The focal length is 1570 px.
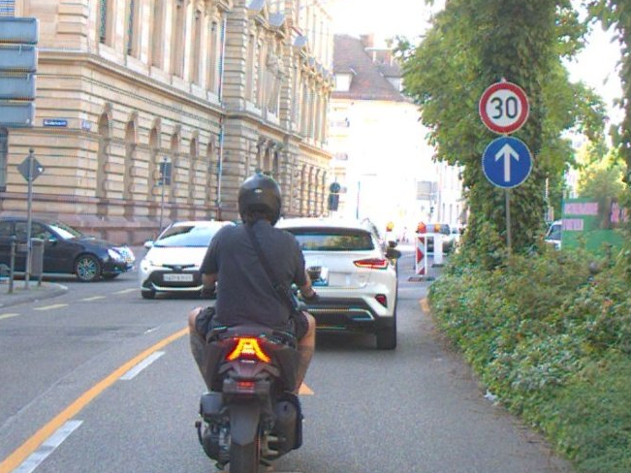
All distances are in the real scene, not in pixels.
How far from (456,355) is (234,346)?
9.41 meters

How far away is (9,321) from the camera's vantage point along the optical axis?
23.3 meters

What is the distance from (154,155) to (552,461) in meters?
46.9

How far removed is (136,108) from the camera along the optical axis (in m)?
52.0

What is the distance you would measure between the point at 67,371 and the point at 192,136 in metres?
46.2

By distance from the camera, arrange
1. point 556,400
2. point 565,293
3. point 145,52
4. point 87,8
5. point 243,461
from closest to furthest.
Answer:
point 243,461, point 556,400, point 565,293, point 87,8, point 145,52

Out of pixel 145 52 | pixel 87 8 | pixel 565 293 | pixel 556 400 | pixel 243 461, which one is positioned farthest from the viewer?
pixel 145 52

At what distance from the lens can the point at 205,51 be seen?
210 ft

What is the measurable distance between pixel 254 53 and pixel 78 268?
34.9 meters

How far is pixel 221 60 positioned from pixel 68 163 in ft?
72.7

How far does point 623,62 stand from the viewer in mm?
11383

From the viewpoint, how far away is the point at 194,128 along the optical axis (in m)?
61.9

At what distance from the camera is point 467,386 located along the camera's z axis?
14.5 meters

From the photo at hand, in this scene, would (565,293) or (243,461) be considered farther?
(565,293)

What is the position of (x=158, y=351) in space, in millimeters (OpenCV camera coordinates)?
(-1772, 1233, 17601)

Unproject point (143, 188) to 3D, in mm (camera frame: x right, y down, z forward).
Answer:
(-5916, -1574, 53709)

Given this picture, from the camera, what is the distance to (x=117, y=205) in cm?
4998

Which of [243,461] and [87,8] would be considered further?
[87,8]

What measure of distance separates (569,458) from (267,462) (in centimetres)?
257

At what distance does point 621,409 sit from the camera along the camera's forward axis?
8.79 m

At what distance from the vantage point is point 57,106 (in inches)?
1795

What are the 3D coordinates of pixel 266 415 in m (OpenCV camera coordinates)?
(-0.26, 0.90, 8.24)
